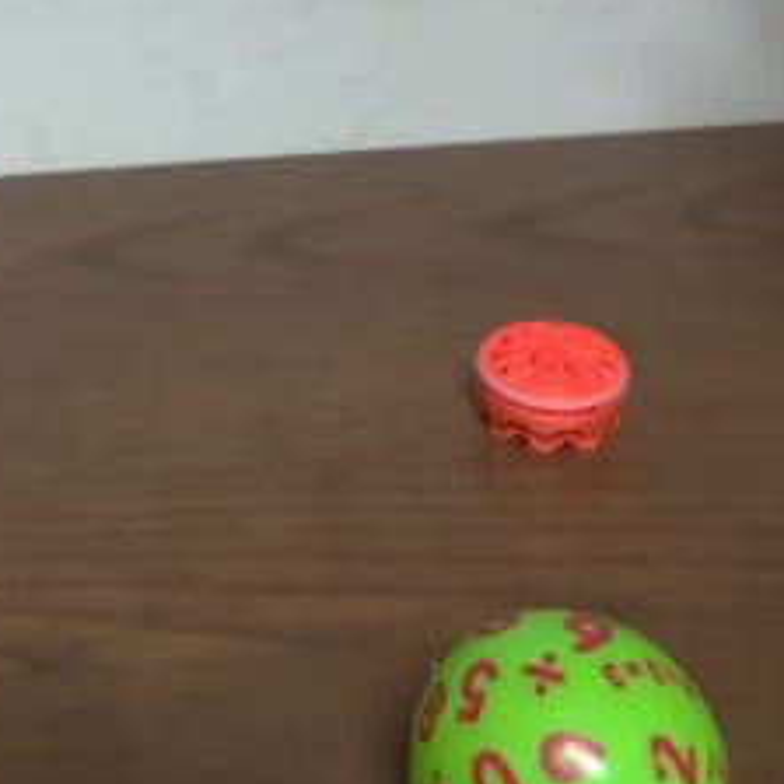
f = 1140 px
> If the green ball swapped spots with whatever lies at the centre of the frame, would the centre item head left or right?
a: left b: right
b
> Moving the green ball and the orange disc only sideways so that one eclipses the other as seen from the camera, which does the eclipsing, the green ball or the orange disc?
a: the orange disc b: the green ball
b
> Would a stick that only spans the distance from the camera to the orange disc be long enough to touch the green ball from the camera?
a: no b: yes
b
